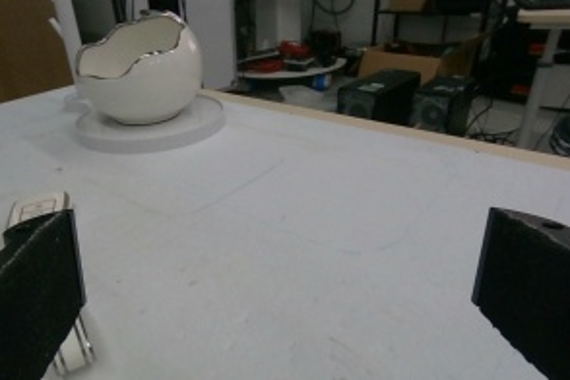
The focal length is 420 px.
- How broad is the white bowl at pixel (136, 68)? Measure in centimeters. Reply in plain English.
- roughly 12cm
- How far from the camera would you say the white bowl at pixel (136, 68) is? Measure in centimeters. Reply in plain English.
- It's 39cm away.
